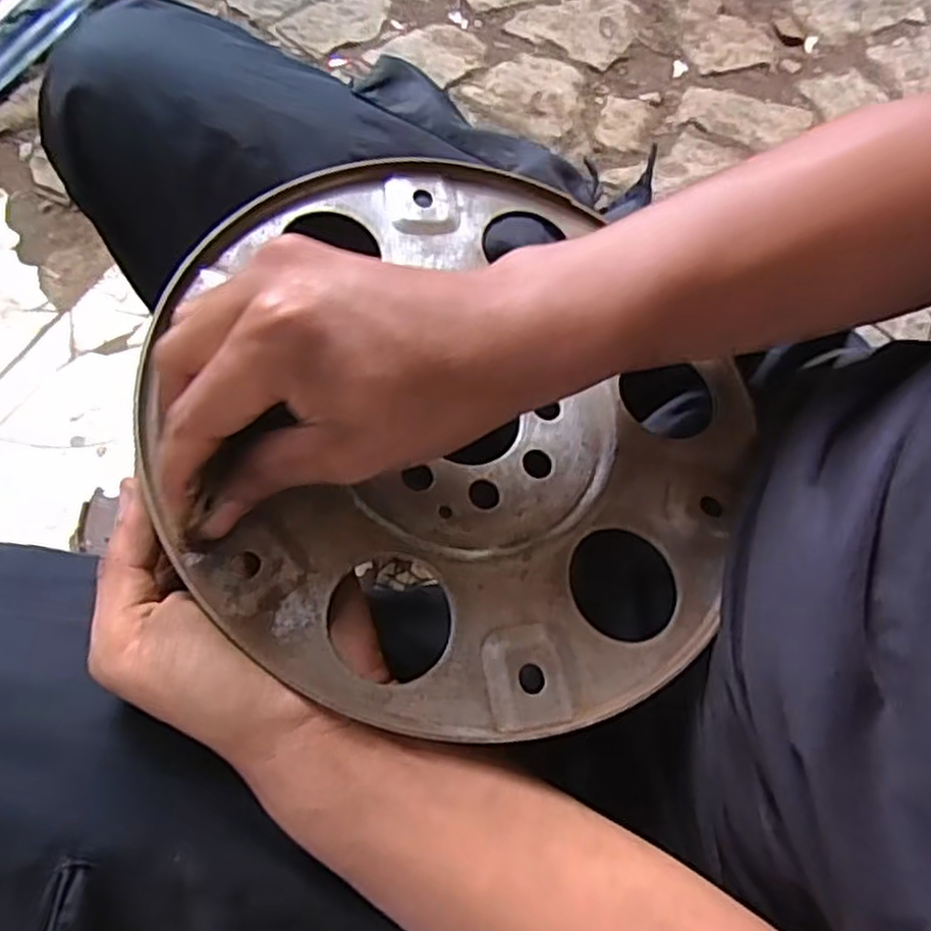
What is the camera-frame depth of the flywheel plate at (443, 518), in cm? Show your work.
Edges: (134, 429), (757, 429)
Physical size across the view ≈ 26.9 cm
Size in pixels = 757 − 134 = 623 px
Focal length ≈ 750 px
Distance = focal length × physical size ÷ size in pixels = 750 × 26.9 ÷ 623 = 32.4 cm
